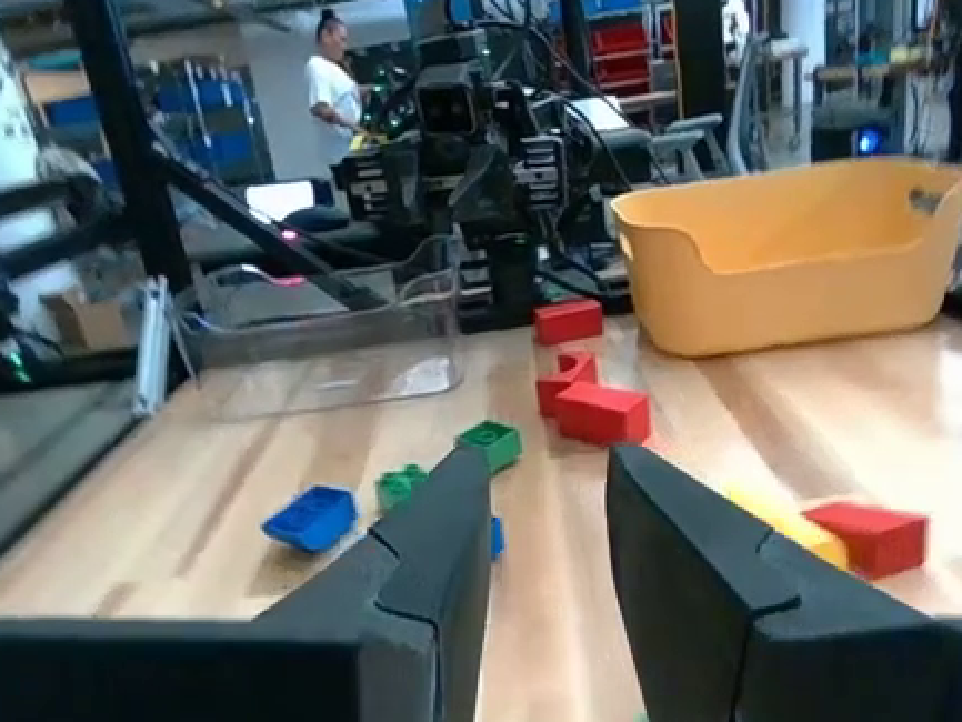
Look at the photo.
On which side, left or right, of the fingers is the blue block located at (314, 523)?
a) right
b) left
b
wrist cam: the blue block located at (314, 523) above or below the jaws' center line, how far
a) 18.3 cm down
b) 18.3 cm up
a
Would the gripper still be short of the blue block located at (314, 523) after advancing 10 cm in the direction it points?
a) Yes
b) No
a
